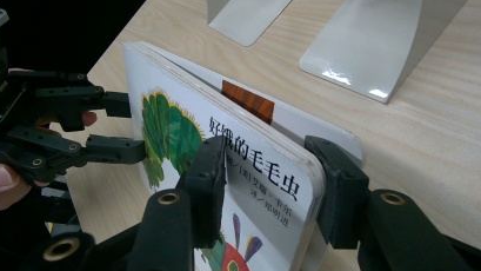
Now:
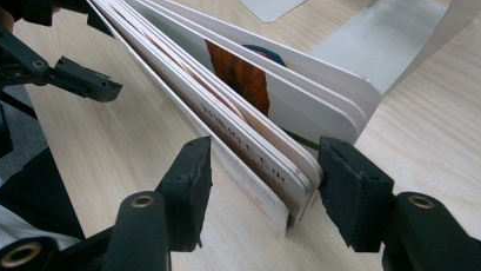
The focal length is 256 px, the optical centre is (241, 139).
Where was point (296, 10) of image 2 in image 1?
[277, 21]
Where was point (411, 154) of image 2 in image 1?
[453, 161]
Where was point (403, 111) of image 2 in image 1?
[429, 103]
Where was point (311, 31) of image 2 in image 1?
[295, 39]
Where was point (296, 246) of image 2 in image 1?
out of view
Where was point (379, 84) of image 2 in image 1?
[387, 77]
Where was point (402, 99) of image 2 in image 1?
[424, 87]
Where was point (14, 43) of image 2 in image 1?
moved
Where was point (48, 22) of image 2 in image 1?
moved
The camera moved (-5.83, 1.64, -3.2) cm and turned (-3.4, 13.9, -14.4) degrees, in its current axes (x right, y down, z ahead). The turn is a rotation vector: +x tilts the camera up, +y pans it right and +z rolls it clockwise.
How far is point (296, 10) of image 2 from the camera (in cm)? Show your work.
Match in image 1: (277, 21)
Lens distortion: small
With the camera's turn undone = (277, 21) rotated by (3.4, -13.9, 14.4) degrees = (246, 10)
Disparity in x = 246 - 296 = -50 px
Pixels from centre = 246 - 241 = 5 px
Depth = (focal length * move right - pixels from centre * move ahead) / disparity = (256 * (-5.83) - 5 * (-3.2)) / (-50) = (-1492.48 - (-16)) / (-50) = -1476.48 / (-50) = 29.5 cm
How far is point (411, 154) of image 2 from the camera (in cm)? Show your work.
Match in image 1: (453, 161)
Lens distortion: small
With the camera's turn undone = (453, 161) rotated by (3.4, -13.9, 14.4) degrees = (356, 181)
Disparity in x = 356 - 411 = -55 px
Pixels from centre = 356 - 241 = 115 px
Depth = (focal length * move right - pixels from centre * move ahead) / disparity = (256 * (-5.83) - 115 * (-3.2)) / (-55) = (-1492.48 - (-368)) / (-55) = -1124.48 / (-55) = 20.4 cm
